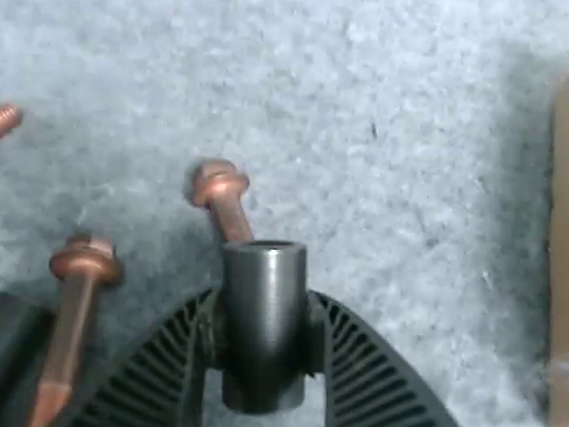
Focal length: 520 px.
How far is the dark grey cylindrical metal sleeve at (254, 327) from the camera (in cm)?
11.3
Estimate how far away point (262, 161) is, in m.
0.20
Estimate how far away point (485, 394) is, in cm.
16.0
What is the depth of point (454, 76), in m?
0.24
